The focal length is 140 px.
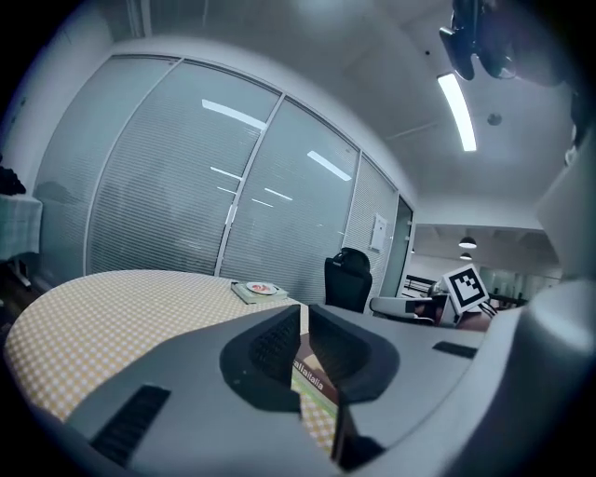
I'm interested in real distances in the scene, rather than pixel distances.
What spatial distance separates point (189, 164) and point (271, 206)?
659 mm

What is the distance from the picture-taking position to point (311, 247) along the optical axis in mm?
1263

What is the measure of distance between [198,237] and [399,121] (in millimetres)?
3078

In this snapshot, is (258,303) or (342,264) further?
(342,264)

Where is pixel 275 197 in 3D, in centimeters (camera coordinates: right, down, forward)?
(-20.0, -31.6, 105.9)

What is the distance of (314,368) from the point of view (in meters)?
0.242

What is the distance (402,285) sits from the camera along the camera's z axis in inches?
95.72

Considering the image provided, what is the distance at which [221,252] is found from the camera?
0.886 metres

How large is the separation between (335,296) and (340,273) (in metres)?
0.198

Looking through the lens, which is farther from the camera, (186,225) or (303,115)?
(303,115)

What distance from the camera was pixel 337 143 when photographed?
4.358ft

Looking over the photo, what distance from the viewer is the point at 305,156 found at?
3.793 ft

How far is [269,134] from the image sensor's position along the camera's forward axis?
0.977 m

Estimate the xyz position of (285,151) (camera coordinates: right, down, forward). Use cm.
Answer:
(-12.9, -72.9, 106.0)

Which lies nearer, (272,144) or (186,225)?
(186,225)

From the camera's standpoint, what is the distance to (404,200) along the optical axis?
7.346 feet

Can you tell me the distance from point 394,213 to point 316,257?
163.7 centimetres

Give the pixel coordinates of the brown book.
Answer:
(312, 377)
